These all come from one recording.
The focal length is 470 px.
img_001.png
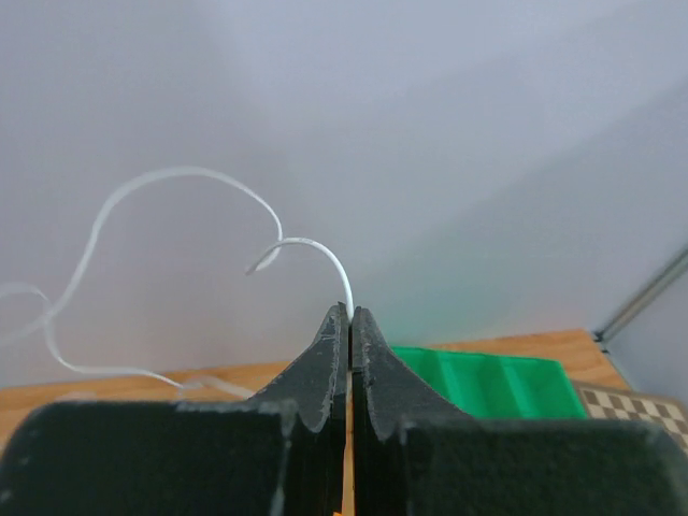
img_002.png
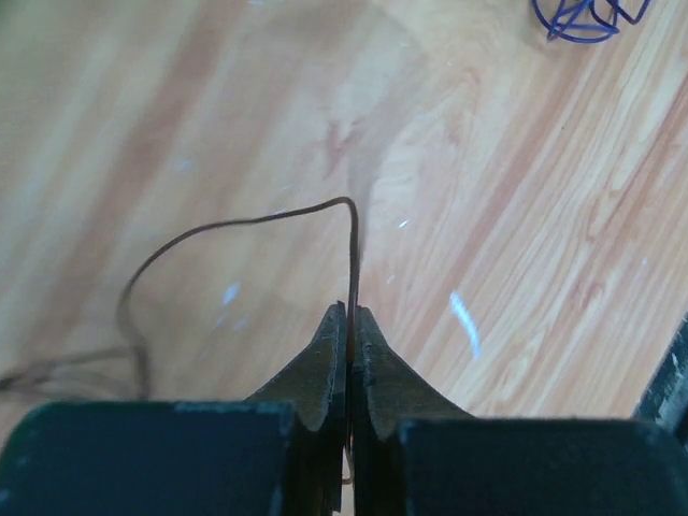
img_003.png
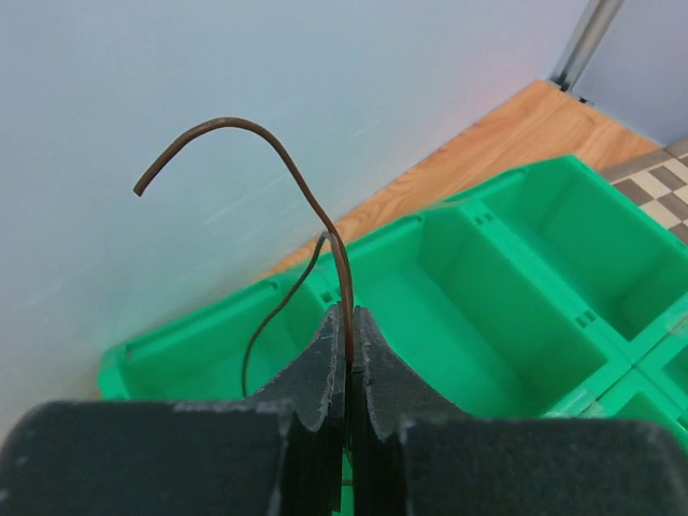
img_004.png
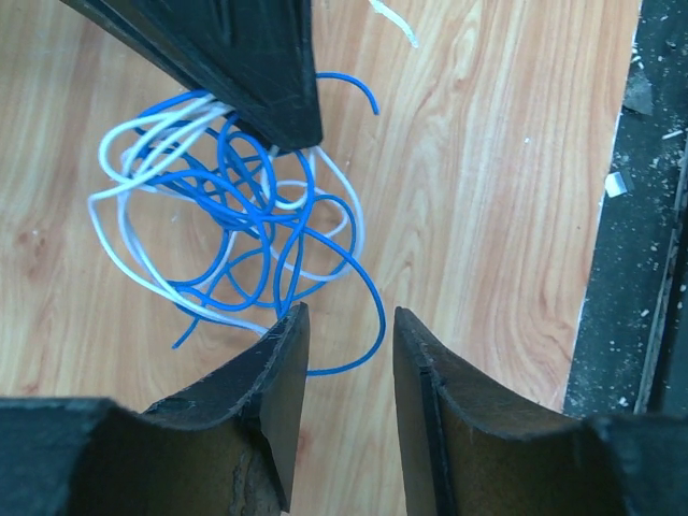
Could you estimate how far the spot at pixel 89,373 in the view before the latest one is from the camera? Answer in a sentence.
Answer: Seen from the camera, the spot at pixel 89,373 in the view before the latest one lies at a depth of 27.0 cm.
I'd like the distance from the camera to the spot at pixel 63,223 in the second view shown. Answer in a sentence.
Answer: The z-distance from the camera to the spot at pixel 63,223 in the second view shown is 17.9 cm.
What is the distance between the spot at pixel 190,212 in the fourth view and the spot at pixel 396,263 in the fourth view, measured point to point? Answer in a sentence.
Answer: The spot at pixel 396,263 in the fourth view lies at a distance from the spot at pixel 190,212 in the fourth view of about 10.5 cm.
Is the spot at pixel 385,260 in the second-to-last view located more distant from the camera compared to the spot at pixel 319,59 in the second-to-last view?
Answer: Yes.
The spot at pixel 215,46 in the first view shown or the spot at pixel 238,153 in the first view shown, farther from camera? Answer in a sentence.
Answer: Between the spot at pixel 215,46 in the first view shown and the spot at pixel 238,153 in the first view shown, the more distant from the lens is the spot at pixel 238,153 in the first view shown.
